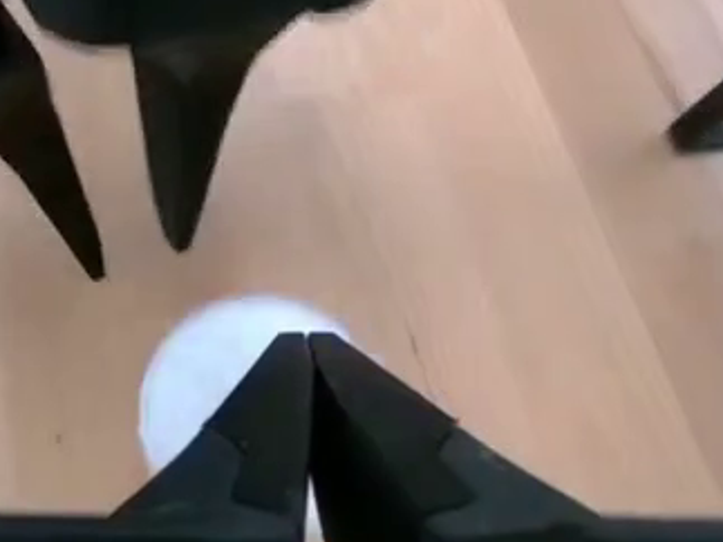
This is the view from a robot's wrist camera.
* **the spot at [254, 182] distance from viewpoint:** 224 millimetres
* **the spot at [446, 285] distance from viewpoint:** 227 millimetres
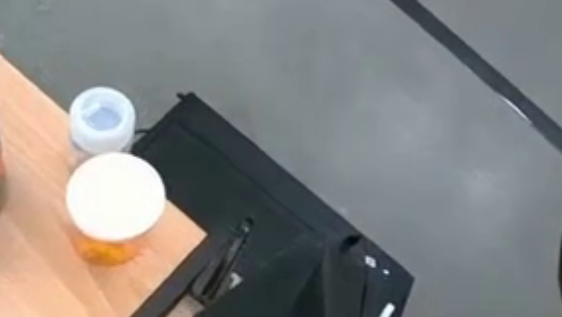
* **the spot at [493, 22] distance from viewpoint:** 2044 millimetres
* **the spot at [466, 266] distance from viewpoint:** 1657 millimetres
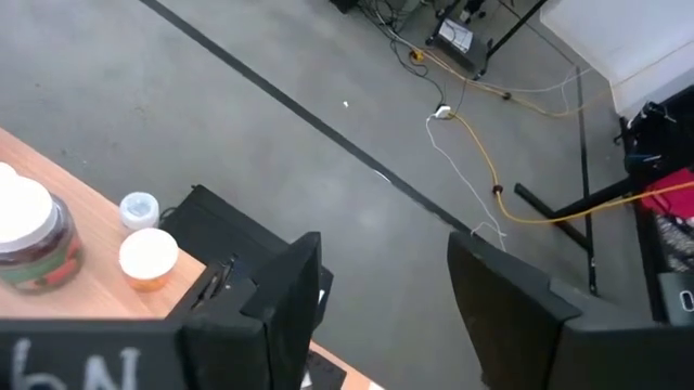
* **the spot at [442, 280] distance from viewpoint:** 1899 millimetres
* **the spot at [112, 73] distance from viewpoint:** 1597 millimetres
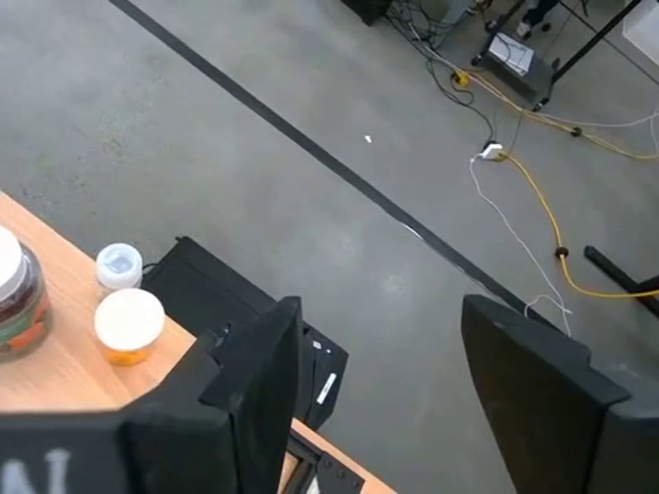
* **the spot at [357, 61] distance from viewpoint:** 2470 millimetres
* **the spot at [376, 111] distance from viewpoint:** 2330 millimetres
